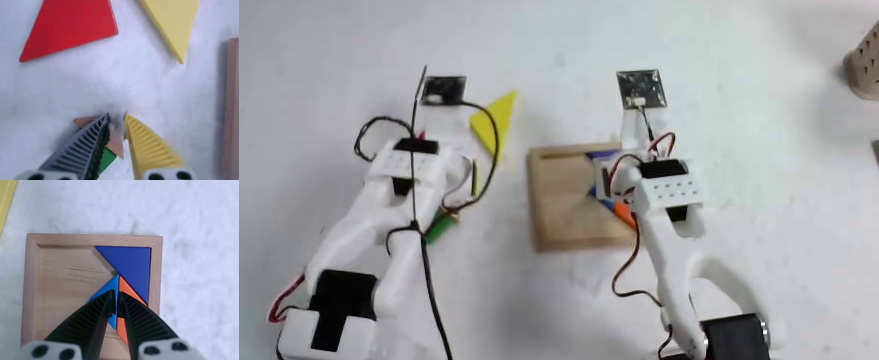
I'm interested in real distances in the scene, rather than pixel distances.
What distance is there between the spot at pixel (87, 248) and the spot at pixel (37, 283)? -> About 2.2 inches
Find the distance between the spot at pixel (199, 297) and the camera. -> About 5.9 inches
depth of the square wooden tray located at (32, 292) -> About 6.0 inches
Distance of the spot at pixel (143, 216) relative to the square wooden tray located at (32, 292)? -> About 4.8 inches
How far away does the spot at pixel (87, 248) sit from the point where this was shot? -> About 5.9 inches
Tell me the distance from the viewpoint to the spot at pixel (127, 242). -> About 5.6 inches
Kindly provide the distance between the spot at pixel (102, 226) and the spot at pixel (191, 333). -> About 4.9 inches
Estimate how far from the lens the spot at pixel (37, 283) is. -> About 6.1 inches
